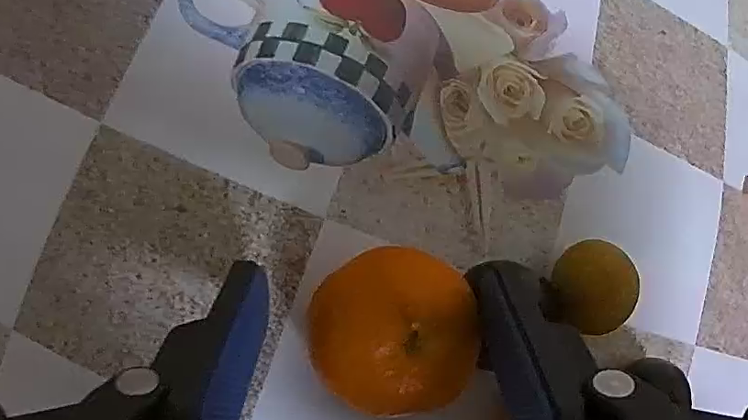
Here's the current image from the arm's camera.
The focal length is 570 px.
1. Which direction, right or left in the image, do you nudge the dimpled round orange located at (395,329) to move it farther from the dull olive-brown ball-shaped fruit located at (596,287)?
left
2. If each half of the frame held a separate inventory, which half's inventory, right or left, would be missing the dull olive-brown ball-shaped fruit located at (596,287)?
left
